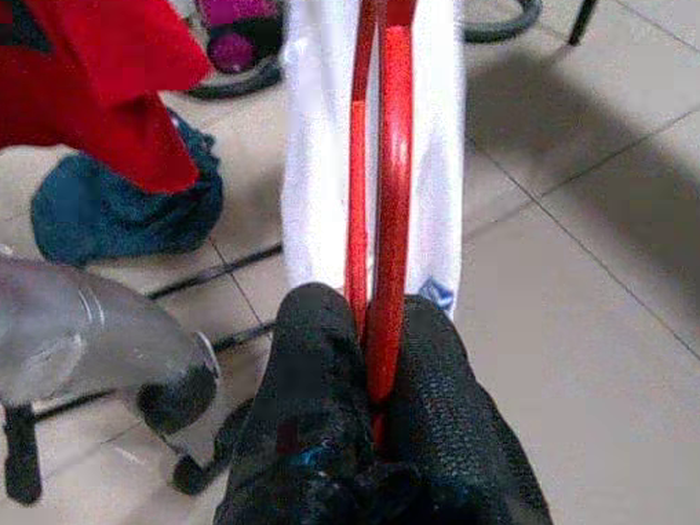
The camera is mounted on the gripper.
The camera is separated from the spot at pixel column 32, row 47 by 44.9 cm.
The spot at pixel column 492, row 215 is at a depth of 101.7 cm.
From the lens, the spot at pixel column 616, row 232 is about 98.9 cm away.
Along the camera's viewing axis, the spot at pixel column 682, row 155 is 106.3 cm out.
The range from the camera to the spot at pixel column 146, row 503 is 78.7 cm.
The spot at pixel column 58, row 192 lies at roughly 107.7 cm from the camera.
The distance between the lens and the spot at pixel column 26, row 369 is 36.0 cm.
